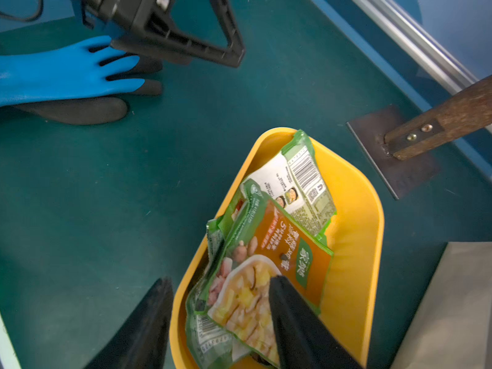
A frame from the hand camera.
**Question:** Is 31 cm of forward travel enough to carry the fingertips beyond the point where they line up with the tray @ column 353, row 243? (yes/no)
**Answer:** yes

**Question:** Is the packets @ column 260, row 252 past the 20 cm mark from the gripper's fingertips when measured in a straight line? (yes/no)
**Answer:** no

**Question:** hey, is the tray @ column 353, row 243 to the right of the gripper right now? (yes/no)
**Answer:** yes

